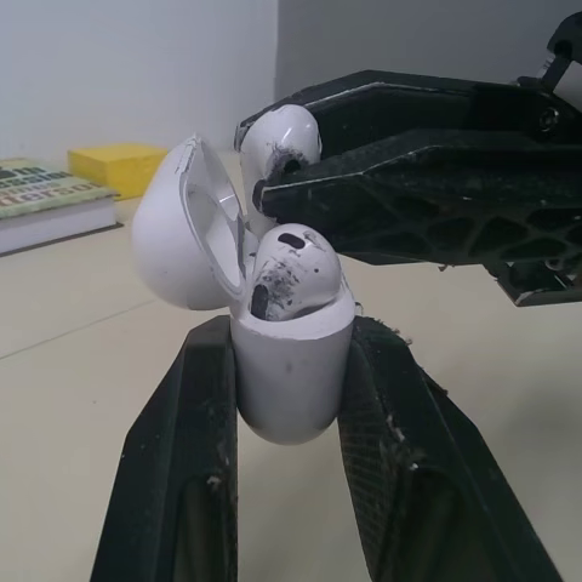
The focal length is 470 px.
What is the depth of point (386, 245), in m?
0.091
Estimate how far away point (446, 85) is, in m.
0.106
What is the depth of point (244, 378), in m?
0.079
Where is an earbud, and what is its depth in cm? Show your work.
Location: (297, 269)
Endpoints: (295, 224), (295, 318)
Size in pixels = 318 - 224 = 94 px
Physical size ~ 1.5 cm
Depth = focal length * physical size / size in pixels = 470 * 1.5 / 94 = 7.5 cm
